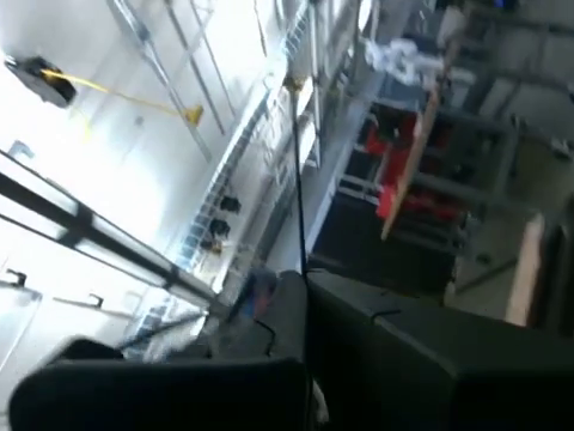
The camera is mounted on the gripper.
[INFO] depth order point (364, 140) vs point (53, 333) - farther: point (364, 140)
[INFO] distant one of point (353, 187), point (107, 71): point (353, 187)
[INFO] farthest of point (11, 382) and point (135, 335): point (135, 335)
